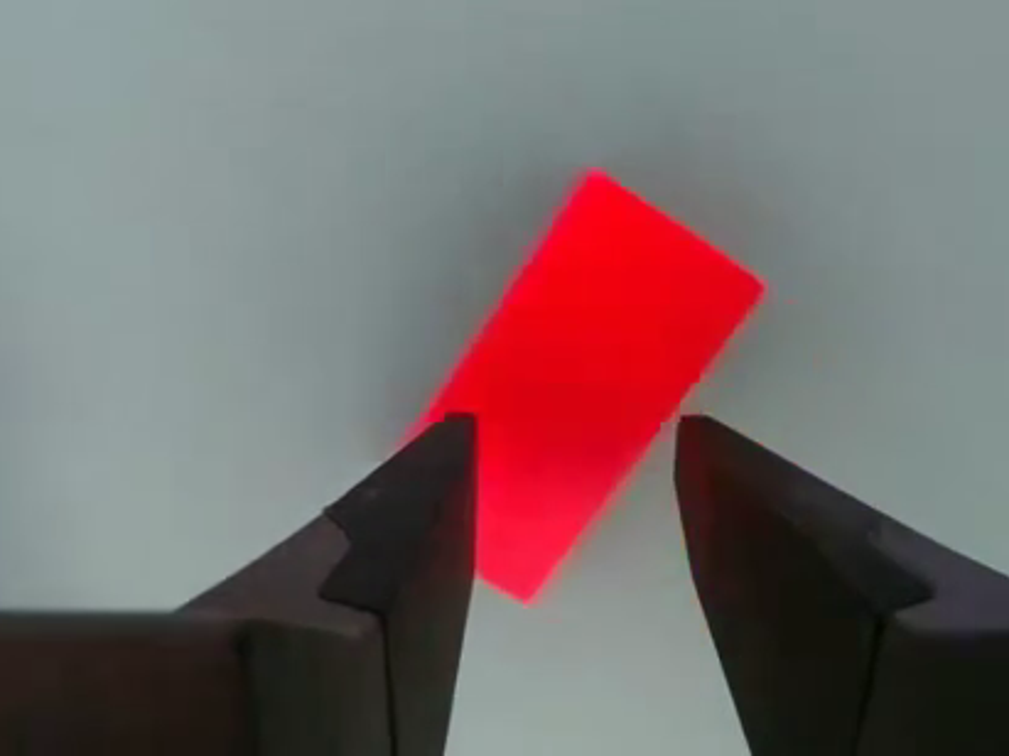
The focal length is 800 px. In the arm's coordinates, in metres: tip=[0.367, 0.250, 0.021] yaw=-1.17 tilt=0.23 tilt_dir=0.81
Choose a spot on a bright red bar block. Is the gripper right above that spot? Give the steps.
Bright red bar block: pixel (627, 303)
Going straight down, the gripper lands at: (583, 458)
Gap right in the picture ~ 0.006 m
Gap up in the picture ~ 0.021 m
Picture right, in the arm's axes = (cos(yaw), sin(yaw)) = (cos(-1.17), sin(-1.17)) = (0.390, -0.921)
Picture up, in the arm's axes = (-sin(yaw), cos(yaw)) = (0.921, 0.390)
Move = gap right * picture right + gap up * picture up = 0.006 * (0.390, -0.921) + 0.021 * (0.921, 0.390) = (0.022, 0.003) m
New position = tip + move = (0.367, 0.250) + (0.022, 0.003) = (0.389, 0.253) m
Length of the move = sqrt(0.022**2 + 0.003**2) = 0.022 m
Lined up (within 0.02 m)? 0.022 >= 0.02, so no
